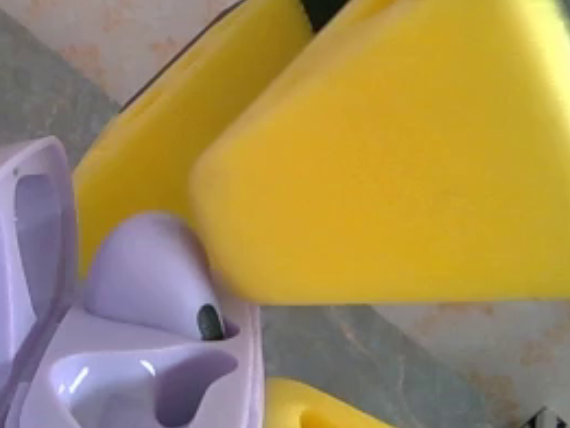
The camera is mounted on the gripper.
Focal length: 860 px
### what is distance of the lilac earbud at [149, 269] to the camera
Around 8.4 centimetres.

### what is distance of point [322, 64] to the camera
Around 8.3 centimetres.

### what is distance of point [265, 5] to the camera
Around 14.6 centimetres.

